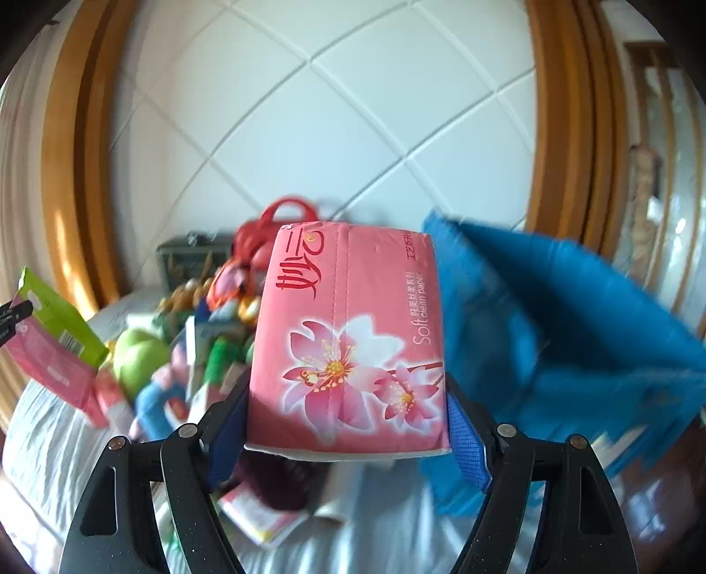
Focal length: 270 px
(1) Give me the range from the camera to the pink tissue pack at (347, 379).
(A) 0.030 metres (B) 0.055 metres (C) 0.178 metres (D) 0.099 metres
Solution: D
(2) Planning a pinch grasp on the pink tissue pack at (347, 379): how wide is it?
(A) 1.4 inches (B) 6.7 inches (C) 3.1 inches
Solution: C
